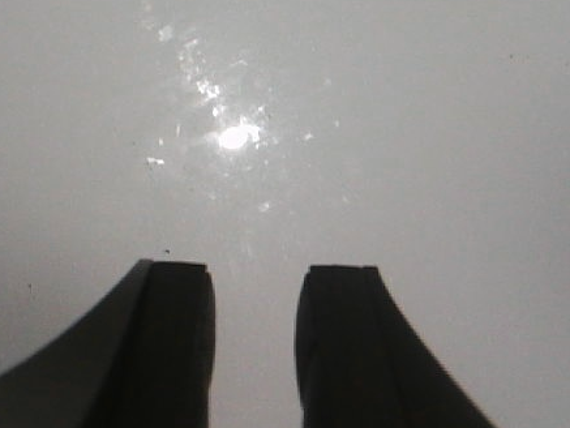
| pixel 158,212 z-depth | 14.0 inches |
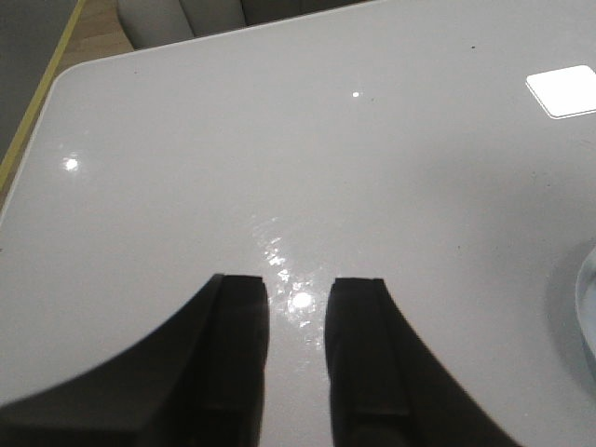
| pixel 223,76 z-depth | 26.1 inches |
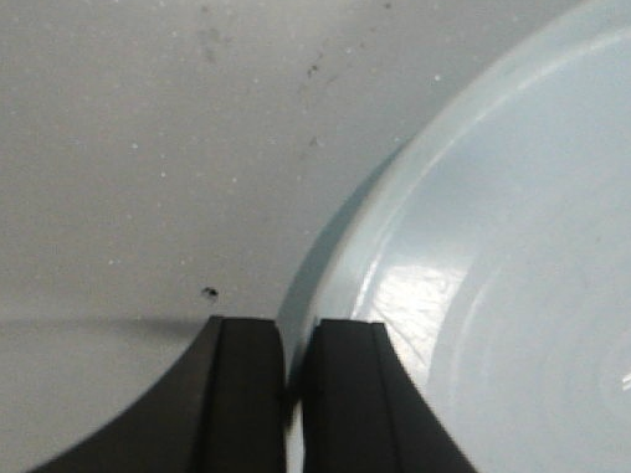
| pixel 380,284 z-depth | 5.1 inches |
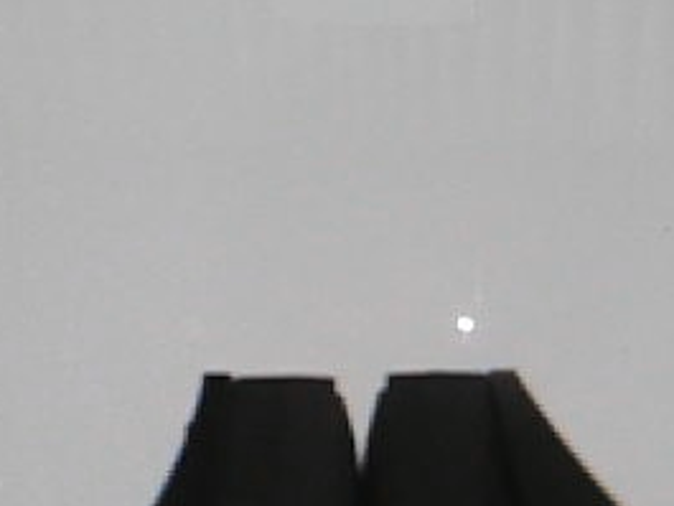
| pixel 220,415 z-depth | 4.2 inches |
